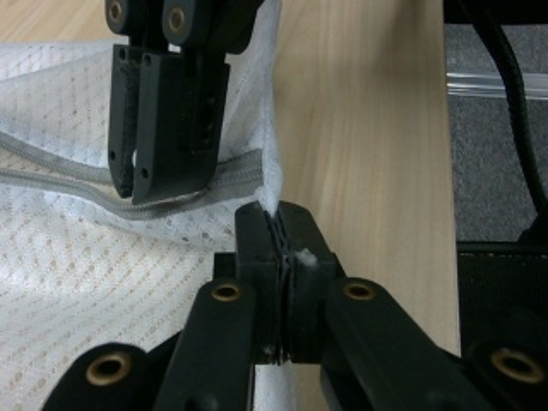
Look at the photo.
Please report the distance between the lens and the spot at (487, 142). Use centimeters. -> 98.3 cm
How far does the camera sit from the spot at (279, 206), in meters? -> 0.102 m
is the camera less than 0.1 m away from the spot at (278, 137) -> no
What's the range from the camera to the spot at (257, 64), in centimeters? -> 16.1 cm
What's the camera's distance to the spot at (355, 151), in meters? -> 0.149 m
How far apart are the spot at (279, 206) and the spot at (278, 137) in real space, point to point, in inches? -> 2.4 in
